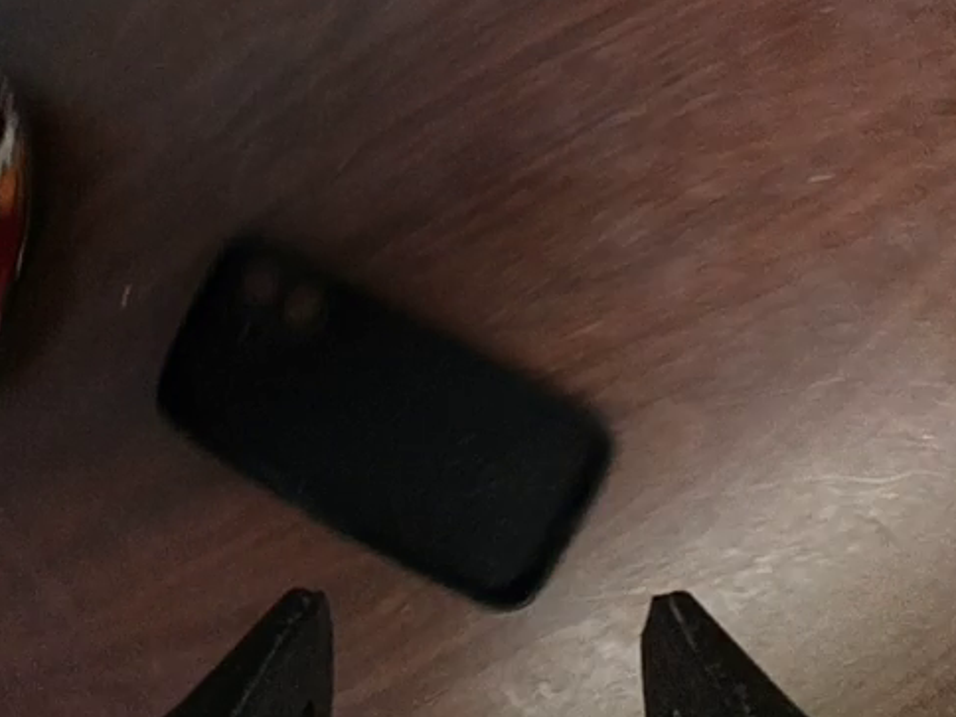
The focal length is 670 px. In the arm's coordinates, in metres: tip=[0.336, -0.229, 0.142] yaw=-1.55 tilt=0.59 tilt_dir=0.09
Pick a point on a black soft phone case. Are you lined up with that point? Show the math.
Black soft phone case: at (421, 449)
Going straight down, the gripper lands at: (504, 503)
Gap right in the picture ≈ -0.028 m
Gap up in the picture ≈ 0.018 m
Picture right, in the arm's axes = (cos(yaw), sin(yaw)) = (cos(-1.55), sin(-1.55)) = (0.021, -1.000)
Picture up, in the arm's axes = (-sin(yaw), cos(yaw)) = (1.000, 0.021)
Move = gap right × picture right + gap up × picture up = -0.028 × (0.021, -1.000) + 0.018 × (1.000, 0.021) = (0.017, 0.028) m
Target = tip + move = (0.336, -0.229) + (0.017, 0.028) = (0.353, -0.201) m
Distance to move = √(0.017² + 0.028²) = 0.033 m
Lined up (within 0.02 m)? 0.033 ≥ 0.02, so no
